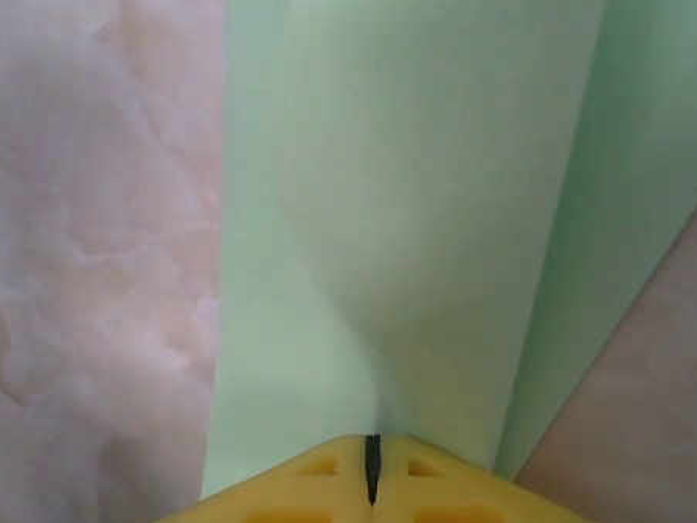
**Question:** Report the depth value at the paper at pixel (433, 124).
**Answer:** around 8.3 cm

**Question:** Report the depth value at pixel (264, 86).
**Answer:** around 9.7 cm

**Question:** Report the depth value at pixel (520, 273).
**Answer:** around 8.0 cm

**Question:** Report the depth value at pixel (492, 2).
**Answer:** around 7.5 cm

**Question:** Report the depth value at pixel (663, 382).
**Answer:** around 7.2 cm

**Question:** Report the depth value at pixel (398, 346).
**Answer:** around 9.3 cm

